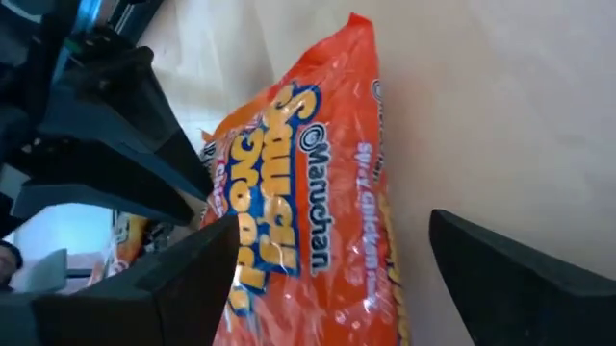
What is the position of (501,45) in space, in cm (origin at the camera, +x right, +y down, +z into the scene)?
(6.1, -4.0, 9.7)

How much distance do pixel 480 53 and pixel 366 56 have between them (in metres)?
0.037

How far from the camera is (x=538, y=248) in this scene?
84 mm

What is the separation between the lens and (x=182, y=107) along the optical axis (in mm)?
244

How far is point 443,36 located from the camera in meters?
0.110

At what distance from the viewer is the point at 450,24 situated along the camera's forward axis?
109 mm

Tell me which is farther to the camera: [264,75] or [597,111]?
[264,75]

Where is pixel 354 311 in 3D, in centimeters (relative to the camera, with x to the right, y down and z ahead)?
(1.3, 4.0, 8.9)

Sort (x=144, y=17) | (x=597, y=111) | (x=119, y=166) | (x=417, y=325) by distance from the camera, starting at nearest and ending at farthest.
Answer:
(x=597, y=111), (x=417, y=325), (x=119, y=166), (x=144, y=17)

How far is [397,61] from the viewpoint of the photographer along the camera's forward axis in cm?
12.1

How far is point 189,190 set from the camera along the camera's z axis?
15.1cm

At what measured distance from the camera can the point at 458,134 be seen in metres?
0.102

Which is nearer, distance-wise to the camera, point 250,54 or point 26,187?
point 26,187

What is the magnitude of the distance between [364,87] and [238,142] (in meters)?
0.061

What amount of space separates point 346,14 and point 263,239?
0.106 metres

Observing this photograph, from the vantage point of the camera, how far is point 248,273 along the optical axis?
0.381 ft

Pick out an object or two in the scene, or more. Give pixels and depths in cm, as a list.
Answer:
- packet (308, 211): 10.2 cm
